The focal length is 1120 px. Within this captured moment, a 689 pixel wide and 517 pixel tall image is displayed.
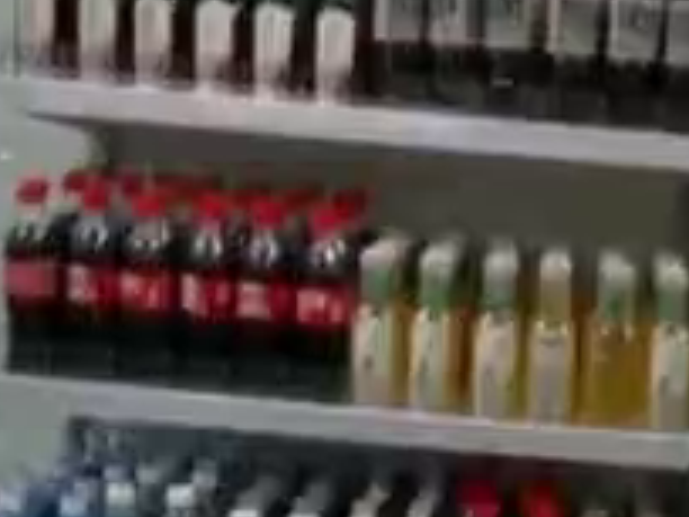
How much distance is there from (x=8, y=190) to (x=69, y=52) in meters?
0.654

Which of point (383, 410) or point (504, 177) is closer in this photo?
point (383, 410)

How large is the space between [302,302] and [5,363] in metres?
0.392

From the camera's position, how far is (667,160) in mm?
1310

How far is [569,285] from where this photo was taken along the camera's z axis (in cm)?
134.4

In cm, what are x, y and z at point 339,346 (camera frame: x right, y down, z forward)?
(0.0, 10.9, 142.1)

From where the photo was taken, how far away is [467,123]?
1339 millimetres

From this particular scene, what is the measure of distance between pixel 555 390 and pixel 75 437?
82.3 centimetres

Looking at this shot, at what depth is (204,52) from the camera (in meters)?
1.439

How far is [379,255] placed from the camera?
1.399 m

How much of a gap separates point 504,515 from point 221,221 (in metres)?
0.506

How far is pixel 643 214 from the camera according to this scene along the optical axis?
5.370ft

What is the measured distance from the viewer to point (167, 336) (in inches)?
57.52

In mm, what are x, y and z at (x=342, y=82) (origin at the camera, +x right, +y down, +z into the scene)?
(5, -213, 1406)

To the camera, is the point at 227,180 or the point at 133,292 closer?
the point at 133,292

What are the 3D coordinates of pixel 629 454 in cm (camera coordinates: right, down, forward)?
(34.0, 23.3, 129.4)

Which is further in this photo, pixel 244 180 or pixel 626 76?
pixel 244 180

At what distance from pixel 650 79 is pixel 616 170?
296mm

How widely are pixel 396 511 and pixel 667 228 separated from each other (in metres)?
0.578

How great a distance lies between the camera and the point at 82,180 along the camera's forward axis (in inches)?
62.72

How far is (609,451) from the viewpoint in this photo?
1.299m
